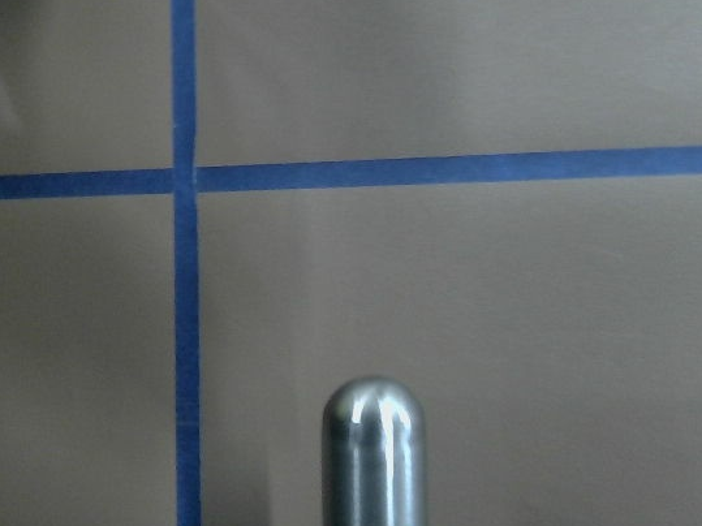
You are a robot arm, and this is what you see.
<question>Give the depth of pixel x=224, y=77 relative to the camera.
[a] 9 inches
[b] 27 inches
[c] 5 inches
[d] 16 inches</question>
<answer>[a] 9 inches</answer>
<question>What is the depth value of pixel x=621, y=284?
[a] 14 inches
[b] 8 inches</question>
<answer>[b] 8 inches</answer>
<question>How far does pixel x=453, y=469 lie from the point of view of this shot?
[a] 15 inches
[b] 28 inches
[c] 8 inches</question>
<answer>[c] 8 inches</answer>
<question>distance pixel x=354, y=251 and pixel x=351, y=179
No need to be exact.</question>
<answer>1 inch</answer>
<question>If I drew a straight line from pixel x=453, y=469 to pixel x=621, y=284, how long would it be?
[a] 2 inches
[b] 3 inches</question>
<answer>[b] 3 inches</answer>
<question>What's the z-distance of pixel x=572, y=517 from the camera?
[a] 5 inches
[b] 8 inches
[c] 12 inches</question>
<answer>[b] 8 inches</answer>
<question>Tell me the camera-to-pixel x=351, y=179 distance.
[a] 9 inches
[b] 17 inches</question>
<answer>[a] 9 inches</answer>
